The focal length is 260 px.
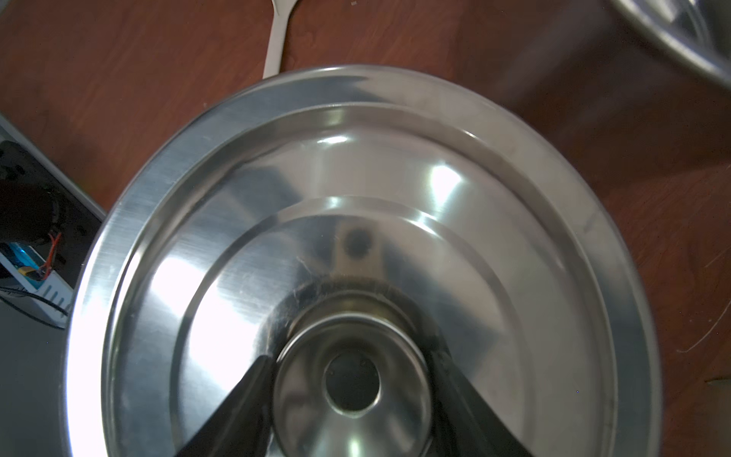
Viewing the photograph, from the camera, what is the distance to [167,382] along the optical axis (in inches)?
4.46

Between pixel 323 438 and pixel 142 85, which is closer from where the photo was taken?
pixel 323 438

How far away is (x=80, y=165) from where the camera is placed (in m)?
0.30

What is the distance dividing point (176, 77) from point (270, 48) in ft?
0.38

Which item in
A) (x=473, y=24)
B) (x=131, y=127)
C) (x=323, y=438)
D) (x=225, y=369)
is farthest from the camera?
(x=131, y=127)

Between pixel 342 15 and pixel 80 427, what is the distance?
36.2 centimetres

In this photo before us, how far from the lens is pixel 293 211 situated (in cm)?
11.7

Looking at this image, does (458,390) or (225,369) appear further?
(225,369)

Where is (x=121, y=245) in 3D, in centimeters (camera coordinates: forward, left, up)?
(11.2, 10.3, -0.8)

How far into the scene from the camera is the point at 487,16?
0.893 ft

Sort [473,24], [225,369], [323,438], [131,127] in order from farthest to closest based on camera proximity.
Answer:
[131,127], [473,24], [225,369], [323,438]

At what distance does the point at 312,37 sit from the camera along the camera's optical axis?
0.945ft

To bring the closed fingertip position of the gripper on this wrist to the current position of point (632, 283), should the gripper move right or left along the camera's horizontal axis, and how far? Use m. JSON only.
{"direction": "right", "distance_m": 0.120}

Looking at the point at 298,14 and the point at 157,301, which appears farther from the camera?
the point at 298,14

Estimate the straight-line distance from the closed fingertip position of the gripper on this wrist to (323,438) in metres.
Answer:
0.04

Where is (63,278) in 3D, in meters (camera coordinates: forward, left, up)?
(0.290, 0.333, -0.056)

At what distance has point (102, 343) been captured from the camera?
11.0 centimetres

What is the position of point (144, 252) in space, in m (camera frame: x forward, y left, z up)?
(0.114, 0.094, -0.011)

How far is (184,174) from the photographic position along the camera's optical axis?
0.11m

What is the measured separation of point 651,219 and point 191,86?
50.7 centimetres

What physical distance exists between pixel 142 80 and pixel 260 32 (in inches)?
5.90

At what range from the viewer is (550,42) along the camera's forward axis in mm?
264

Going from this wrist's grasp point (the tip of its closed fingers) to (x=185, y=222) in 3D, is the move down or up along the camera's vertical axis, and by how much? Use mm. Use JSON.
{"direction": "up", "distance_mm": 52}

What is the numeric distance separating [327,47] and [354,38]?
0.03m

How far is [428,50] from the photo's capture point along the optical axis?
0.28 m

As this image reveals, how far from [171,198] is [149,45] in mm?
310

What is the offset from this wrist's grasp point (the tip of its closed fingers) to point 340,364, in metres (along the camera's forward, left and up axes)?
(-0.004, 0.006, 0.005)
